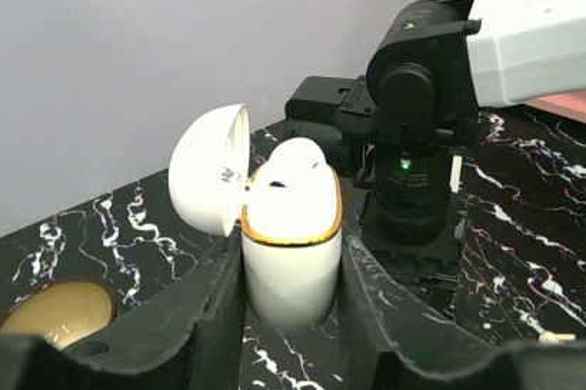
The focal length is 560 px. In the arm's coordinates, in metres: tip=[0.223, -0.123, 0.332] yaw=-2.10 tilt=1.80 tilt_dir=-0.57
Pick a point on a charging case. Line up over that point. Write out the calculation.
Charging case: pixel (287, 207)
Going straight down, the gripper lands at: (290, 246)
Error right in the picture ~ 0.004 m
Error up in the picture ~ -0.016 m, ignoring height (the point only appears above the landing spot because of the viewpoint)
Picture right, in the arm's axes = (cos(yaw), sin(yaw)) = (cos(-2.10), sin(-2.10)) = (-0.505, -0.863)
Picture up, in the arm's axes = (-sin(yaw), cos(yaw)) = (0.863, -0.505)
Move = error right * picture right + error up * picture up = 0.004 * (-0.505, -0.863) + (-0.016) * (0.863, -0.505) = (-0.016, 0.005) m
New position = tip + move = (0.223, -0.123) + (-0.016, 0.005) = (0.207, -0.118) m
Distance to move = sqrt((-0.016)**2 + 0.005**2) = 0.017 m
Already lined up (within 0.02 m)? 0.017 < 0.02, so yes
